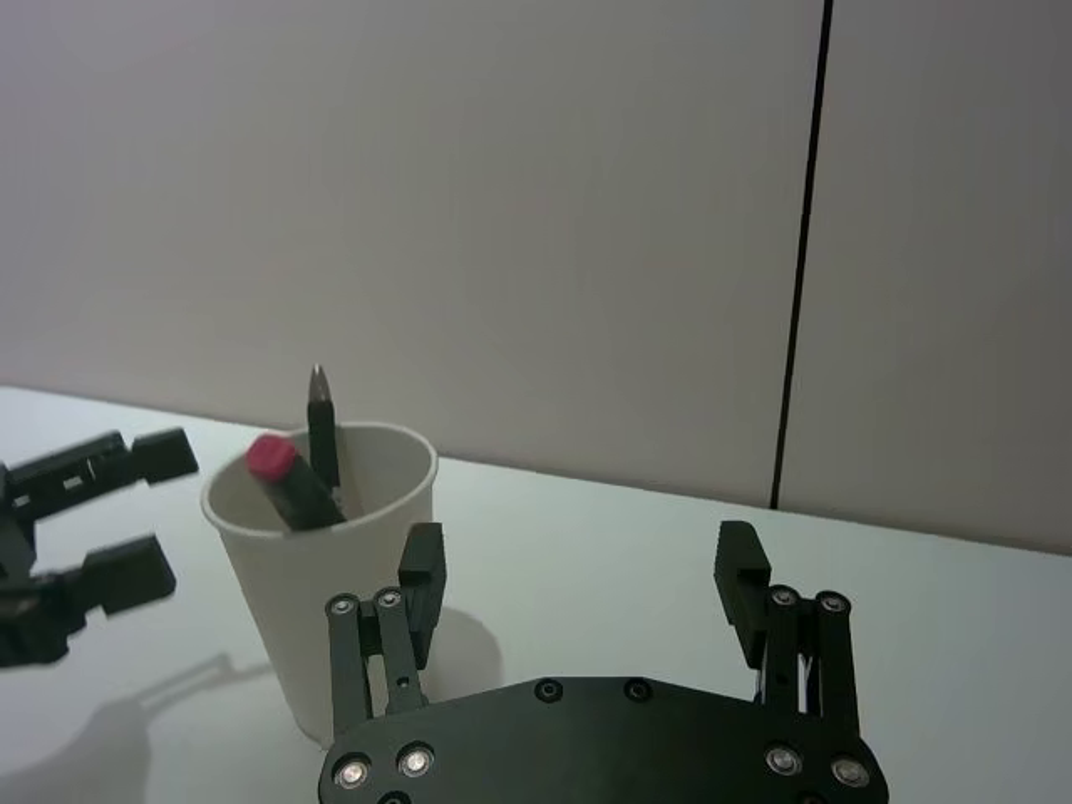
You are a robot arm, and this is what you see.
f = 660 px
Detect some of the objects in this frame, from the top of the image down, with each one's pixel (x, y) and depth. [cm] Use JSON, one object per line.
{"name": "black pen", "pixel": [320, 411], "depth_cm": 28.5}
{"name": "red-capped black marker", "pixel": [293, 489], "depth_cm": 20.4}
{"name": "white cup", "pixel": [287, 580], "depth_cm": 22.6}

